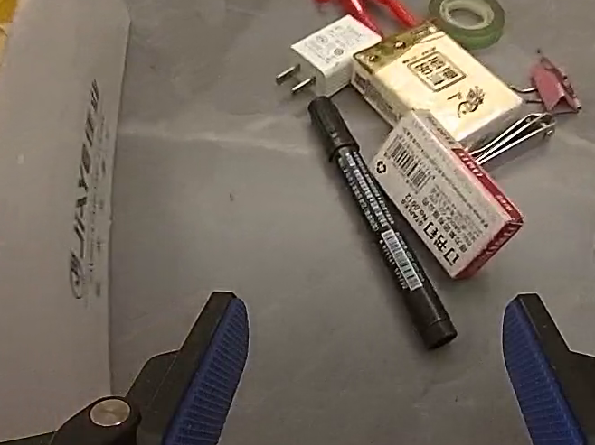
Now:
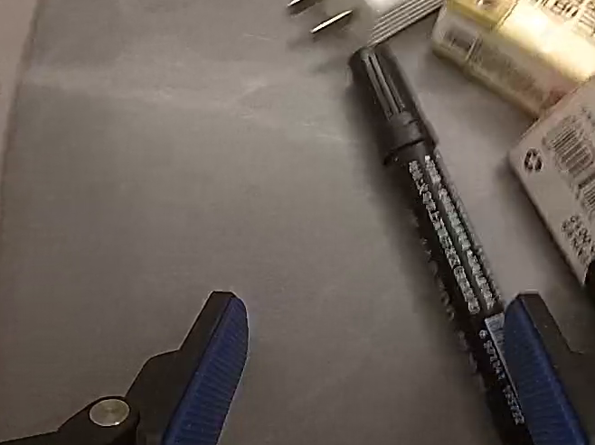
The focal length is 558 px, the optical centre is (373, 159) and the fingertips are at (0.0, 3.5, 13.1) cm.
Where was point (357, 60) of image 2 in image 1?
[312, 106]
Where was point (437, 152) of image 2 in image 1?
[360, 150]
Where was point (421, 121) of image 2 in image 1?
[348, 134]
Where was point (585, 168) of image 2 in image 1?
[409, 163]
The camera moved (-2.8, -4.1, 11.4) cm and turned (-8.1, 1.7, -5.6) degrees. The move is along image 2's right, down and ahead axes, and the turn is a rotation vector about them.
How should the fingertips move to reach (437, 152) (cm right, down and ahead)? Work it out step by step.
Match in image 1: (360, 150)
Lens distortion: small
Corrected for the turn = (360, 150) rotated by (8.1, -1.7, 5.6) degrees = (348, 68)
Shift in x = 348 - 437 = -89 px
Pixels from centre = 348 - 373 = -25 px
Depth = (focal length * move right - pixels from centre * move ahead) / shift = (558 * (-2.8) - (-25) * 11.4) / (-89) = (-1562.4 - (-285)) / (-89) = -1277.4 / (-89) = 14.4 cm
Right of the camera = (x - centre x) * depth / focal length = (437 - 373) * 14.4 / 558 = 1.7 cm
Down from the camera = (y - centre y) * depth / focal length = (152 - 159) * 14.4 / 558 = -0.2 cm
Offset = (right, down, depth) - fingertips = (1.7, -0.2, 14.4) - (0.0, 3.5, 13.1) = (1.7, -3.7, 1.3) cm
Between the fingers? no
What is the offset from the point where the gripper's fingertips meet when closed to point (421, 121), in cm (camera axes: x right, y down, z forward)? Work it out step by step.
Match in image 1: (348, 134)
Lens distortion: small
Corrected for the turn = (348, 134) rotated by (8.1, -1.7, 5.6) degrees = (337, 51)
Shift in x = 337 - 421 = -84 px
Pixels from centre = 337 - 373 = -36 px
Depth = (focal length * move right - pixels from centre * move ahead) / shift = (558 * (-2.8) - (-36) * 11.4) / (-84) = (-1562.4 - (-410.4)) / (-84) = -1152 / (-84) = 13.7 cm
Right of the camera = (x - centre x) * depth / focal length = (421 - 373) * 13.7 / 558 = 1.2 cm
Down from the camera = (y - centre y) * depth / focal length = (121 - 159) * 13.7 / 558 = -0.9 cm
Offset = (right, down, depth) - fingertips = (1.2, -0.9, 13.7) - (0.0, 3.5, 13.1) = (1.2, -4.4, 0.6) cm
Between the fingers? no
